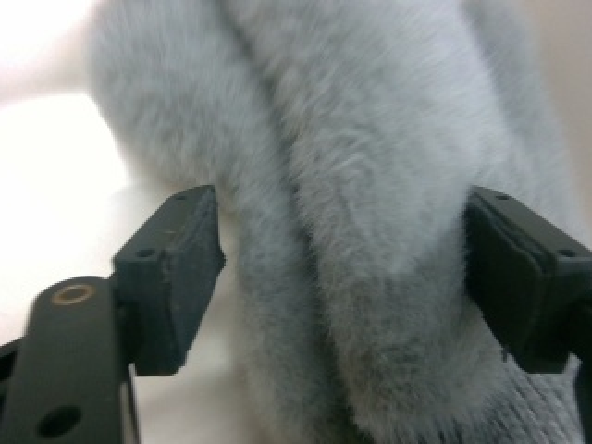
<question>depth of point x=10, y=309</question>
<answer>~12 cm</answer>
<question>How far apart are point x=579, y=91 and point x=39, y=182 in real space, point to point?</question>
<answer>~24 cm</answer>
<question>Report the depth value at point x=537, y=278.</question>
<answer>~7 cm</answer>
